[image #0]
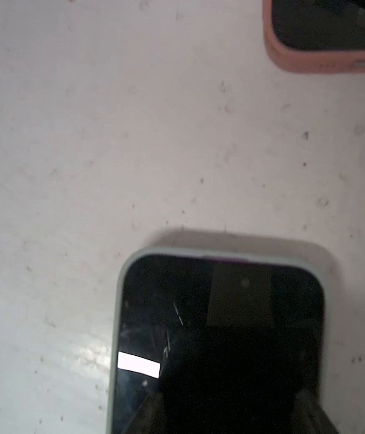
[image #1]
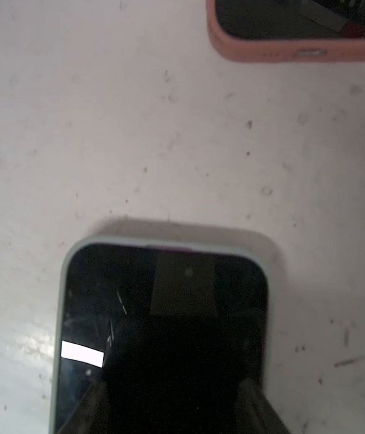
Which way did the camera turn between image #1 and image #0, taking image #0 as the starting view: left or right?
right
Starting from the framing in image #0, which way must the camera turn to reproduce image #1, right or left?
right
